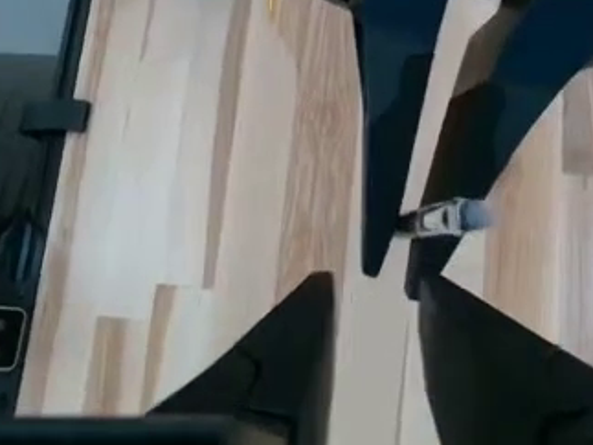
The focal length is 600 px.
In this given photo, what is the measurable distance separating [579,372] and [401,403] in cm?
31.2

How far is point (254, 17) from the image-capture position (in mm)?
441

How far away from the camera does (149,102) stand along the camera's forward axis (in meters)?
0.454

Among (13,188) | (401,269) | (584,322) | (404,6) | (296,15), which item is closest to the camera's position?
(404,6)

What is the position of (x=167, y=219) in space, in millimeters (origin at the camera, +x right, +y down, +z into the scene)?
(-92, -3, 433)

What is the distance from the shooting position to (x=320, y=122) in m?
0.411

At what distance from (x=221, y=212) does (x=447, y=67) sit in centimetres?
18.4

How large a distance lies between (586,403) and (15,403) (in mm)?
460

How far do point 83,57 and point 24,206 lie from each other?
0.126 metres

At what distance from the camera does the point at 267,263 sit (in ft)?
1.330

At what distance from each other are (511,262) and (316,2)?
8.98 inches

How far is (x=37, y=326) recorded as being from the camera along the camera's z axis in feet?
1.473

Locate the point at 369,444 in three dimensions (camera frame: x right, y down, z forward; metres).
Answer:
(0.045, 0.134, 0.367)

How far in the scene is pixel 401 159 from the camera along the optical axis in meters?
0.133

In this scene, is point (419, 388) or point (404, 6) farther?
point (419, 388)

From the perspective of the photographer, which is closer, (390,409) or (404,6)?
(404,6)

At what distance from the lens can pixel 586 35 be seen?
119mm

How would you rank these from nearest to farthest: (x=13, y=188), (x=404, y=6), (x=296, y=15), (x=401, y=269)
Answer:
(x=404, y=6)
(x=401, y=269)
(x=296, y=15)
(x=13, y=188)

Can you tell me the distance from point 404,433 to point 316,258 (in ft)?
0.394

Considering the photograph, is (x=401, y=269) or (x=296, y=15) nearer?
(x=401, y=269)

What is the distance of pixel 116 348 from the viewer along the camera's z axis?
0.427 m

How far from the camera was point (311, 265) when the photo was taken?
396 millimetres

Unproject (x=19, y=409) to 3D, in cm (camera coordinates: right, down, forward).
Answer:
(-19.8, 13.3, 44.2)
